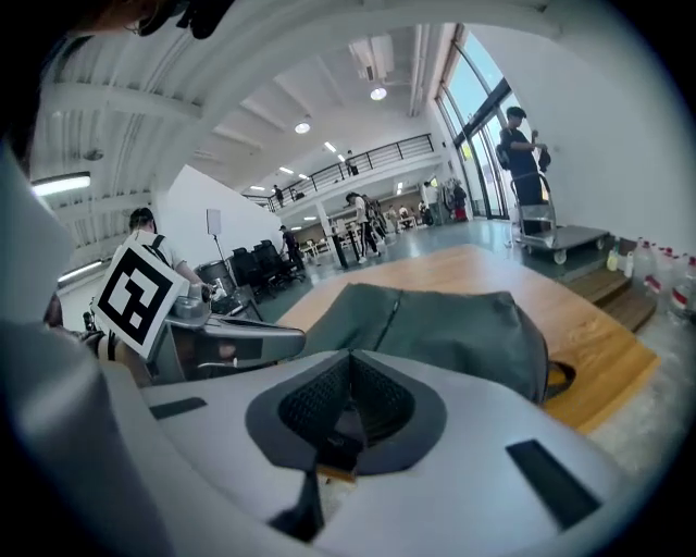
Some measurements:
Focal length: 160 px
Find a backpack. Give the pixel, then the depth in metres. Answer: (x=445, y=321), 0.274 metres
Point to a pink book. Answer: Not found.
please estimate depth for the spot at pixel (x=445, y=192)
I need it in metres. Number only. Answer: 5.040
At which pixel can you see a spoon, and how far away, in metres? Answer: Spoon not found.
